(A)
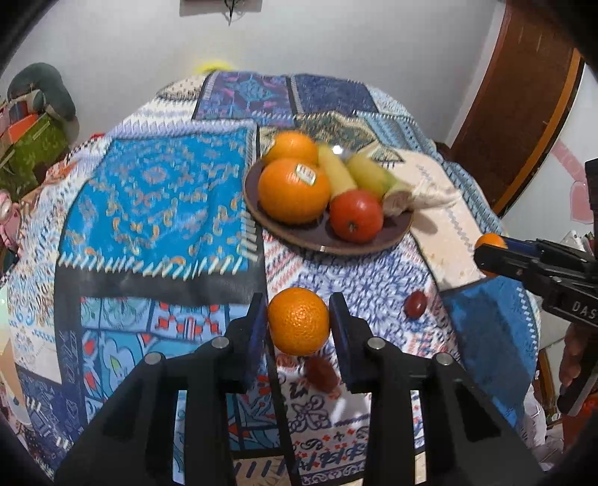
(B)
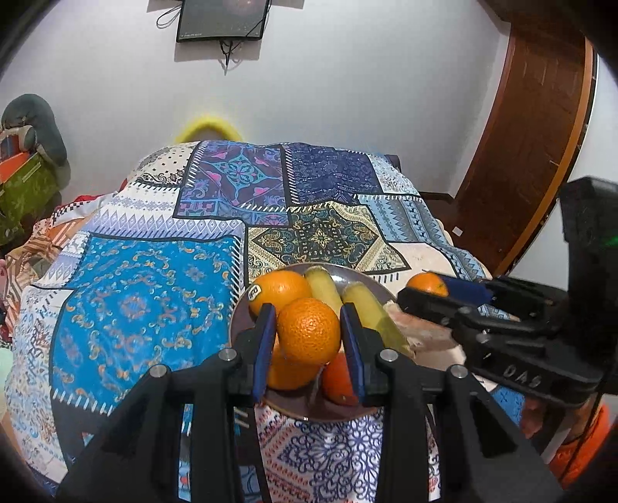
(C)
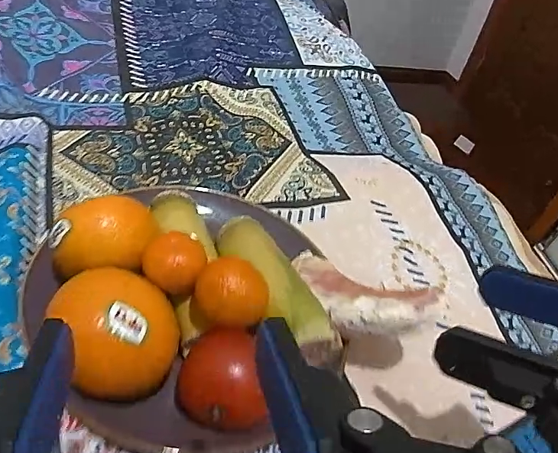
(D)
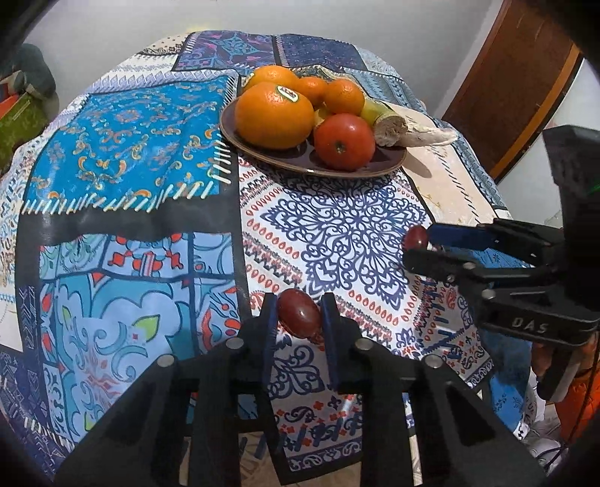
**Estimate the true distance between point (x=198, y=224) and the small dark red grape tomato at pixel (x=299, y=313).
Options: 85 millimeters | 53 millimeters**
85 millimeters

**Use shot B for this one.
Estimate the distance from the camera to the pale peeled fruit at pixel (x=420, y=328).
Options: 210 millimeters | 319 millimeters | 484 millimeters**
210 millimeters

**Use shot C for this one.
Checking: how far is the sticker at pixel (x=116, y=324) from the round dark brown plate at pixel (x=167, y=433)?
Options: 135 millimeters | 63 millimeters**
63 millimeters

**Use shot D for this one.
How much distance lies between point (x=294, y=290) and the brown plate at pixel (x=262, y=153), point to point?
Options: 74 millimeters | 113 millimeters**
113 millimeters

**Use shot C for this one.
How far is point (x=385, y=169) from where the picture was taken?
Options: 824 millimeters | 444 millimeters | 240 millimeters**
444 millimeters

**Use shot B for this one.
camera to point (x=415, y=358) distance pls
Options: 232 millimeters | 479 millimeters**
232 millimeters

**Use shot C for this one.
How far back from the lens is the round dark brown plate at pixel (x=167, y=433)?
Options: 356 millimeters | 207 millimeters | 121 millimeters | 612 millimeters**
207 millimeters

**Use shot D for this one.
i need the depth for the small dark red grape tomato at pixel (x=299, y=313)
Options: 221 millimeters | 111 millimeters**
111 millimeters

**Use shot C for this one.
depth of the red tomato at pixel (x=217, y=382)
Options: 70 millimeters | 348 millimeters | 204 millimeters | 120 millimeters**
204 millimeters

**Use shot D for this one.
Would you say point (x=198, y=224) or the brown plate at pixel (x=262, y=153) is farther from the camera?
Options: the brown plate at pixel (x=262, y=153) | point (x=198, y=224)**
the brown plate at pixel (x=262, y=153)

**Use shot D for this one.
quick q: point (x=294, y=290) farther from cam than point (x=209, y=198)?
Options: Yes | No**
No

